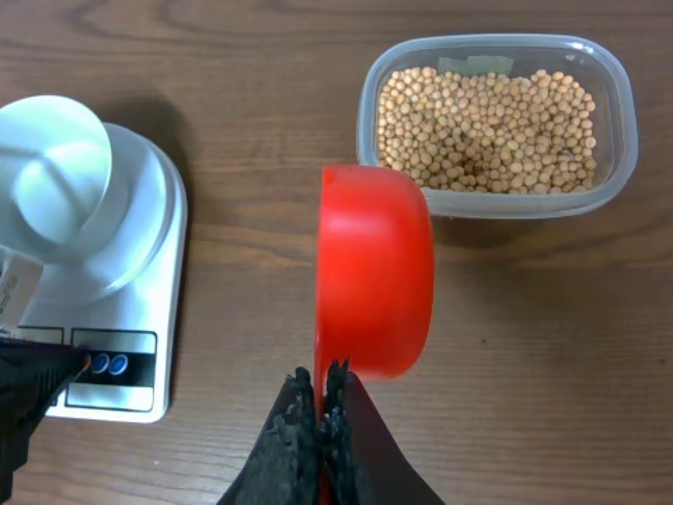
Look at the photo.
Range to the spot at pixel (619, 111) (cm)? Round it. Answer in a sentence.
I'd say 28 centimetres.
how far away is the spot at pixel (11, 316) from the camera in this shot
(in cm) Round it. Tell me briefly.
Somewhere near 22 centimetres.
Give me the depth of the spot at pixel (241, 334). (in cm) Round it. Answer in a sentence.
It's 33 centimetres away.
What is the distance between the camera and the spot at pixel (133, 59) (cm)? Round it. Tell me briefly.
Approximately 40 centimetres.
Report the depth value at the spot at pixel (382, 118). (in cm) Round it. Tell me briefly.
30 centimetres.
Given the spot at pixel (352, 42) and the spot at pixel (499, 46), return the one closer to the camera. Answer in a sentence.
Pretty sure it's the spot at pixel (499, 46).
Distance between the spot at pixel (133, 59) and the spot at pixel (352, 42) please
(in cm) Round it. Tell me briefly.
About 20 centimetres apart.
